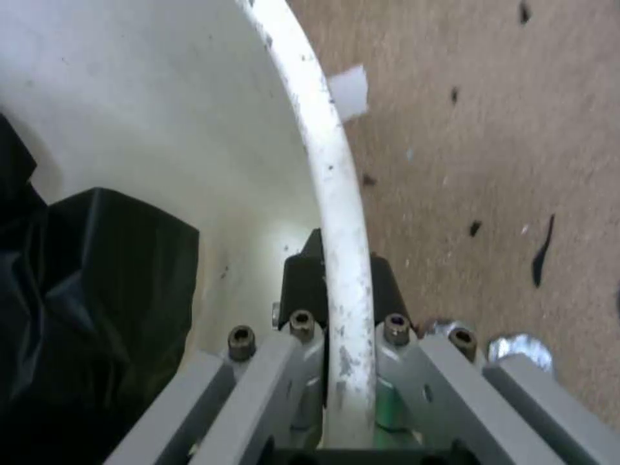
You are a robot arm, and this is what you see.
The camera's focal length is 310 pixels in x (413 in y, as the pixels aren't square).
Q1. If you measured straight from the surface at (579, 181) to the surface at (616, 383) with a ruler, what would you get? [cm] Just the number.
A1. 13.9

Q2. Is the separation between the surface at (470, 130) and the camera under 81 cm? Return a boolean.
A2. True

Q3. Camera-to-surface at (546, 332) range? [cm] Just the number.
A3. 28.7

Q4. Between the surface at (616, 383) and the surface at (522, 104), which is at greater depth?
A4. surface at (522, 104)

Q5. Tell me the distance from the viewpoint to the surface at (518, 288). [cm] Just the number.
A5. 30.0

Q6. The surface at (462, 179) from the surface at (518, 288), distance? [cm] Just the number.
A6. 9.7

